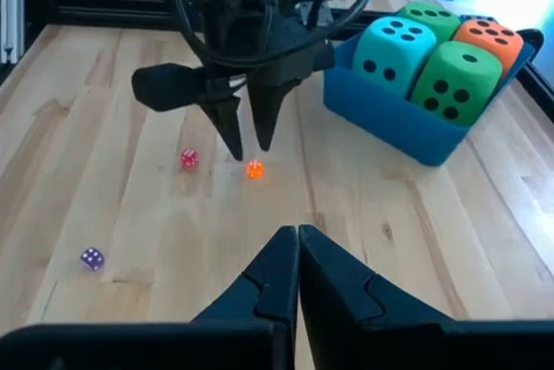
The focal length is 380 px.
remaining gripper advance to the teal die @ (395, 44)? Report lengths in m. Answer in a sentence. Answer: Looking down the gripper's axis, the fingertips are behind the teal die @ (395, 44) by 0.380 m.
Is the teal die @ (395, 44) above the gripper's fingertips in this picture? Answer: Yes.
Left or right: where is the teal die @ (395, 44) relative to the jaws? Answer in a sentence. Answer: Relative to my fingers, the teal die @ (395, 44) is on my right.
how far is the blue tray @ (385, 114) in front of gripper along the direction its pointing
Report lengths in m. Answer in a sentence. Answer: In the gripper's forward direction, the gap from the tips to the blue tray @ (385, 114) measures 0.337 m.
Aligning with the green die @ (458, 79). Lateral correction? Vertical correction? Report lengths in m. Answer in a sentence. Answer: Centering the claw on the green die @ (458, 79) means moving it 0.203 m right and 0.014 m up.
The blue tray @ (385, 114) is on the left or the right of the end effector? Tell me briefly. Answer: The blue tray @ (385, 114) lies to the gripper's right.
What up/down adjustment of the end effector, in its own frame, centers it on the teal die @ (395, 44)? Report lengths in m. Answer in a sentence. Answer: In the end effector frame, the vertical misalignment between the approach axis and the teal die @ (395, 44) is 0.051 m up.
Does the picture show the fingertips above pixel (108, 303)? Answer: Yes.
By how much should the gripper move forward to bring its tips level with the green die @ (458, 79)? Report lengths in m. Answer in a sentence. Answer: Along the gripper's pointing direction, the green die @ (458, 79) lies ahead of the fingertips by 0.344 m.
